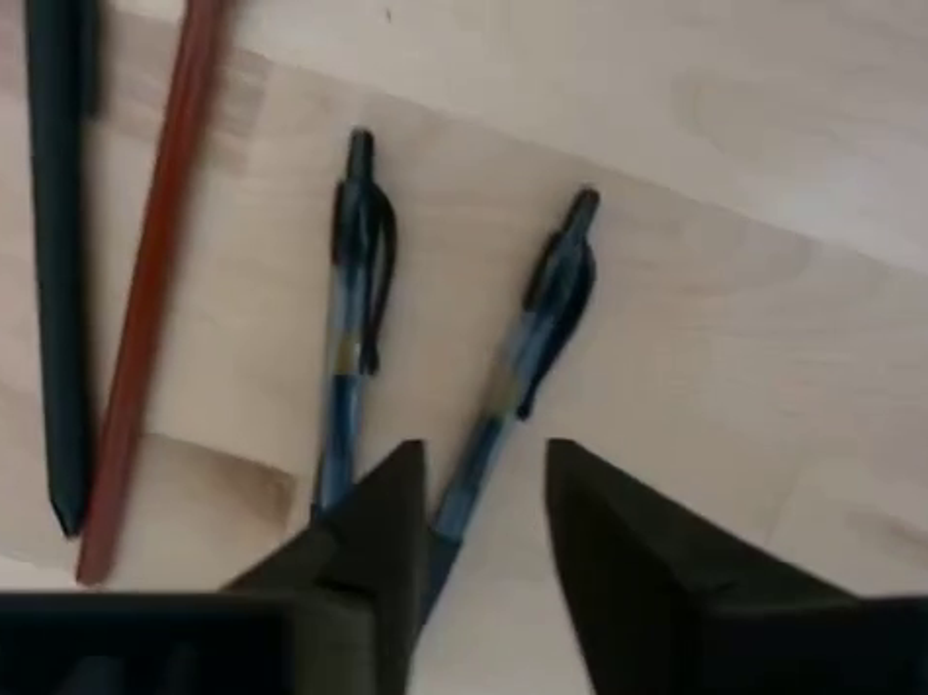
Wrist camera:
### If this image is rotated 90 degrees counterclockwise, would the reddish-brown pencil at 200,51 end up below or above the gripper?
below

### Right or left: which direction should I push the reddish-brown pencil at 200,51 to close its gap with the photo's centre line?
right

